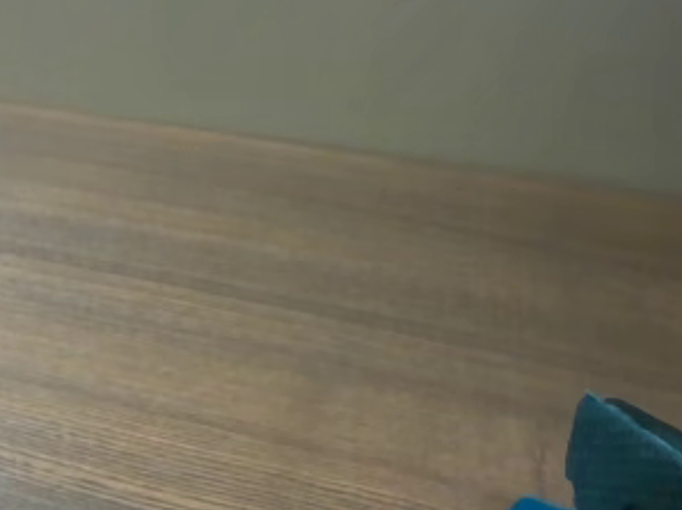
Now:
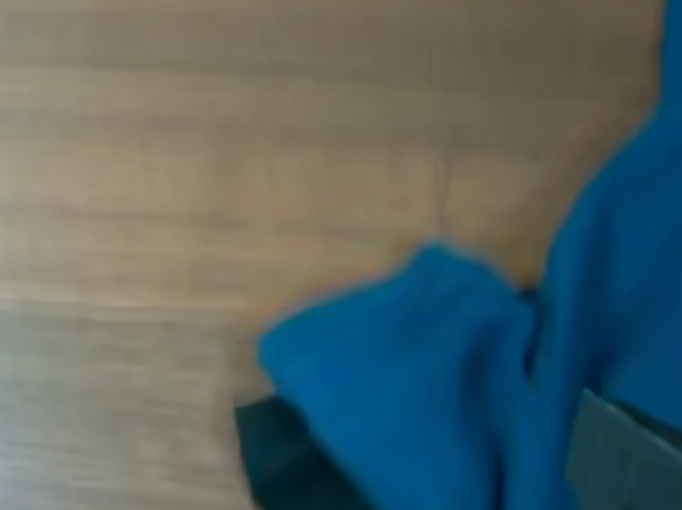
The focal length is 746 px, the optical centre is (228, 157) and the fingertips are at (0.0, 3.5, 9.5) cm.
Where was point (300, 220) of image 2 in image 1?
[386, 456]
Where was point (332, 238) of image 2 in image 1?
[419, 479]
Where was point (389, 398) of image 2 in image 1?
out of view
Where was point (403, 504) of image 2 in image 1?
out of view
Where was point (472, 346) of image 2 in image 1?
out of view
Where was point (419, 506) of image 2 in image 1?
out of view
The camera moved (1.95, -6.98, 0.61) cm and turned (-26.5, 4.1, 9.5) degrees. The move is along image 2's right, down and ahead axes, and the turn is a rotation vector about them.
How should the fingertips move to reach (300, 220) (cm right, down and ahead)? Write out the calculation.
In image 1: (386, 456)
Lens distortion: small
Corrected for the turn = (386, 456) rotated by (26.5, -4.1, -9.5) degrees = (338, 73)
Parallax in y = 73 - 220 = -147 px
Pixels from centre = 73 - 157 = -84 px
Depth = (focal length * move down - pixels from centre * move ahead) / parallax = (746 * (-6.98) - (-84) * 0.61) / (-147) = (-5207.08 - (-51.24)) / (-147) = -5155.84 / (-147) = 35.1 cm
Right of the camera = (x - centre x) * depth / focal length = (300 - 228) * 35.1 / 746 = 3.4 cm
Down from the camera = (y - centre y) * depth / focal length = (220 - 157) * 35.1 / 746 = 3.0 cm
From the fingertips = (right, down, depth) - fingertips = (3.4, 3.0, 35.1) - (0.0, 3.5, 9.5) = (3.4, -0.5, 25.6) cm
Would closing now pinch that exact spot? no
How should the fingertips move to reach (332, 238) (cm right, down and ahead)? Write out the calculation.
In image 1: (419, 479)
Lens distortion: small
Corrected for the turn = (419, 479) rotated by (26.5, -4.1, -9.5) degrees = (369, 87)
Parallax in y = 87 - 238 = -151 px
Pixels from centre = 87 - 157 = -70 px
Depth = (focal length * move down - pixels from centre * move ahead) / parallax = (746 * (-6.98) - (-70) * 0.61) / (-151) = (-5207.08 - (-42.7)) / (-151) = -5164.38 / (-151) = 34.2 cm
Right of the camera = (x - centre x) * depth / focal length = (332 - 228) * 34.2 / 746 = 4.8 cm
Down from the camera = (y - centre y) * depth / focal length = (238 - 157) * 34.2 / 746 = 3.7 cm
From the fingertips = (right, down, depth) - fingertips = (4.8, 3.7, 34.2) - (0.0, 3.5, 9.5) = (4.8, 0.2, 24.7) cm
Would closing now pinch that exact spot? no
